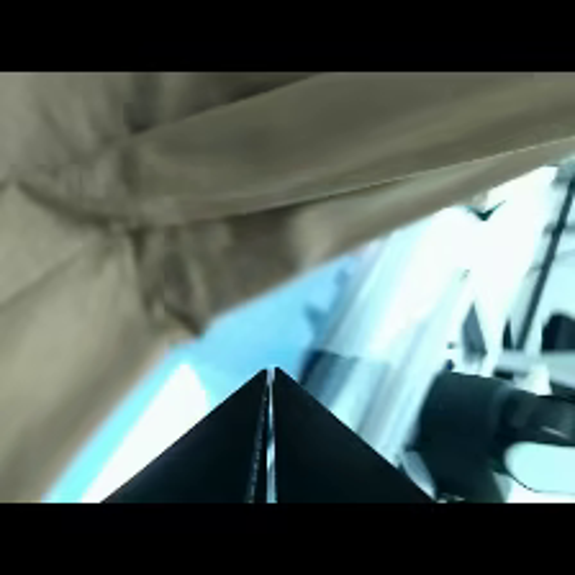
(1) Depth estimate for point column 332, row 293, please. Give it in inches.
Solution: 20.6
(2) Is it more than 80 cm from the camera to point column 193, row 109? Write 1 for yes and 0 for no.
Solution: 0
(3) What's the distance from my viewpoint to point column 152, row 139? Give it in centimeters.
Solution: 34.5
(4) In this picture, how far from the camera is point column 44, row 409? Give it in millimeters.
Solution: 326
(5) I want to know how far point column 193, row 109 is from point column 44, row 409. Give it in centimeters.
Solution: 19.5
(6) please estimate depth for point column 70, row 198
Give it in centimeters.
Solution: 32.0
